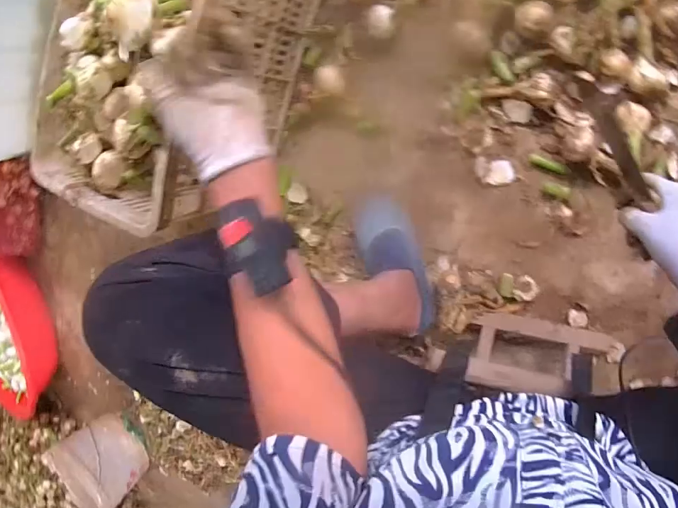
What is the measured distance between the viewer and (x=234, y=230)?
304 millimetres

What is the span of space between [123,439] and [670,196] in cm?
135.5

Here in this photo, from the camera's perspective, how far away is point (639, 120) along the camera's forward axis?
47.1cm

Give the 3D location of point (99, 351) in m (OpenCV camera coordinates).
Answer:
(-0.237, 0.090, 0.374)

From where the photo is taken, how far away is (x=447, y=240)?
0.662 metres

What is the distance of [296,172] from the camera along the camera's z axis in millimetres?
718

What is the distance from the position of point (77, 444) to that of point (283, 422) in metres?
1.022

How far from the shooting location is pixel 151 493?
1239 millimetres

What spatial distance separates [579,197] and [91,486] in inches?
52.29

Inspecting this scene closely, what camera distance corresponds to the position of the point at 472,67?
557 millimetres

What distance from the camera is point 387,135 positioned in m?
0.661

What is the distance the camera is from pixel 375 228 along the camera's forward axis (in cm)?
66.0

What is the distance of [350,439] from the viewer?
32.1cm

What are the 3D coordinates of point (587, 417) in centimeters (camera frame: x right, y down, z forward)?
(24.2, 16.2, 36.1)

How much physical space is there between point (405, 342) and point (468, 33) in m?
0.502

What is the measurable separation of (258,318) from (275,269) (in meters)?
0.048

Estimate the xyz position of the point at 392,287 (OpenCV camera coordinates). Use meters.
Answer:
(0.072, 0.046, 0.586)

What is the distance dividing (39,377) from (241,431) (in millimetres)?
1334
